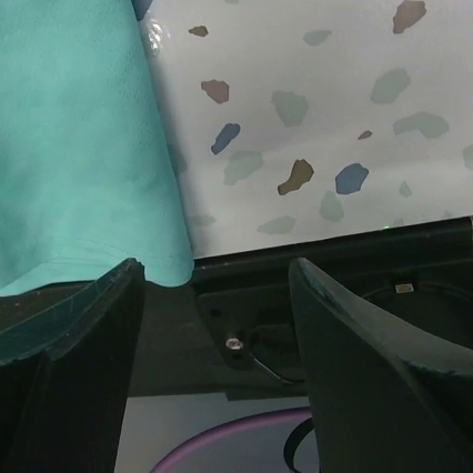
1. how far left or right do the fingers have to go to be in line with the cloth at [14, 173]
1: right by 9.0 cm
2: left by 9.0 cm
2
